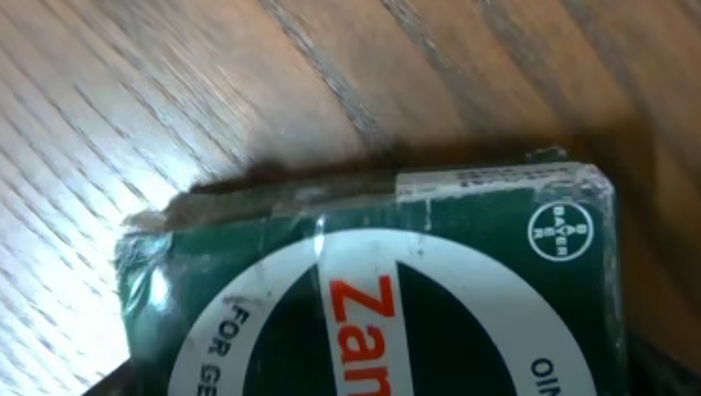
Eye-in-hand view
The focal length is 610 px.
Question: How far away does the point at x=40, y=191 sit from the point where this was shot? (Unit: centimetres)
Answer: 10.7 cm

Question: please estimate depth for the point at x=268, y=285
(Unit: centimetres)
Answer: 7.6 cm

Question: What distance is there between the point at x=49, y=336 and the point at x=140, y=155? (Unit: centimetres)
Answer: 3.8 cm

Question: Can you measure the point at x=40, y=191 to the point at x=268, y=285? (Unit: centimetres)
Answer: 5.5 cm

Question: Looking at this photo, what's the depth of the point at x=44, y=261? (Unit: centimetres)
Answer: 11.0 cm

